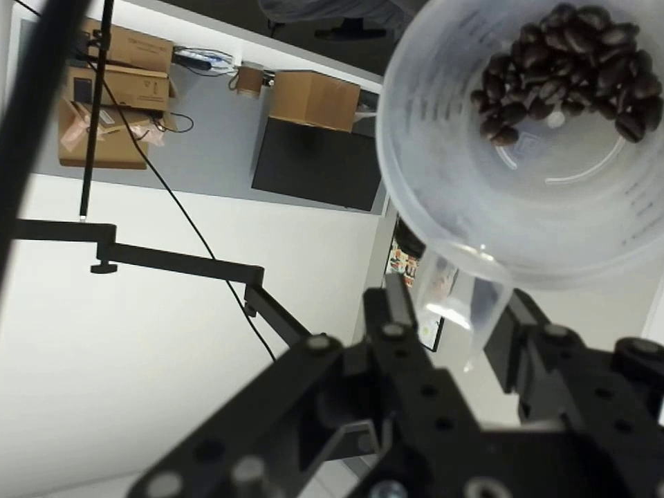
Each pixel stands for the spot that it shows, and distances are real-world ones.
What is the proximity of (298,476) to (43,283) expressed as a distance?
2364mm

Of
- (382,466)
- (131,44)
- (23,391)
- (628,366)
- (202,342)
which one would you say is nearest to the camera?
(382,466)

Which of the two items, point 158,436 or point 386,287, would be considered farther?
point 158,436

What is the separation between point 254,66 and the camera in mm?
1825

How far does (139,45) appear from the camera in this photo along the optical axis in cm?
153.7

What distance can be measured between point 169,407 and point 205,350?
37.1 centimetres

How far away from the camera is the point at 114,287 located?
91.51 inches

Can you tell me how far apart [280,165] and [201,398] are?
4.659 ft

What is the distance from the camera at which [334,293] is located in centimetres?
303.0

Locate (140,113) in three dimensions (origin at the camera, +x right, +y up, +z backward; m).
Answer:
(-0.663, 0.469, -1.779)

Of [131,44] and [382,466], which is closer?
[382,466]

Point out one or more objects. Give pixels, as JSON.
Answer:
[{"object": "jug", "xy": [568, 215]}]

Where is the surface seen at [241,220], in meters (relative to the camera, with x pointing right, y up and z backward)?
(-0.436, 0.139, -2.473)

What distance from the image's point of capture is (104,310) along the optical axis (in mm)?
2342

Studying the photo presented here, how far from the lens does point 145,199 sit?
86.30 inches

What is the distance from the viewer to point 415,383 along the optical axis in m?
0.099

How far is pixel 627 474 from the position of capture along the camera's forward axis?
0.238 feet

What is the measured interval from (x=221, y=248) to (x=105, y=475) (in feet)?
4.595
